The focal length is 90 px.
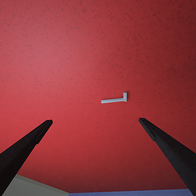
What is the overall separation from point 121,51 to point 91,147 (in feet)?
1.046

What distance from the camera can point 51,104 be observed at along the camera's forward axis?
0.223 meters

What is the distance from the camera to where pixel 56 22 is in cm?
13.2

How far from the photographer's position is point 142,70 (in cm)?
16.4

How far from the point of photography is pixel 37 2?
0.121 m

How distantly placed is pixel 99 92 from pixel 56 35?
0.120 metres

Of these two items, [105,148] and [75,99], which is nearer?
[75,99]

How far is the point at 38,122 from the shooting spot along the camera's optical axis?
0.882ft

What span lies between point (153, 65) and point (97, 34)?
0.104m

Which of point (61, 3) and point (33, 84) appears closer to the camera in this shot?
point (61, 3)

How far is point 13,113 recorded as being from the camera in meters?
0.253

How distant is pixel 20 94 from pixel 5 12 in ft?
0.480

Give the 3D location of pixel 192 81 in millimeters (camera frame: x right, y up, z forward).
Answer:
(173, 30, 170)

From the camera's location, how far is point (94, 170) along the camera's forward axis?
0.465 metres

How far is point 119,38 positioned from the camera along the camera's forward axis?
0.139 m

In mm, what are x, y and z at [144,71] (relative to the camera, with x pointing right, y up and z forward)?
(82, 46, 165)

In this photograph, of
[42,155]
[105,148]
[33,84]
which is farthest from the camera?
[42,155]
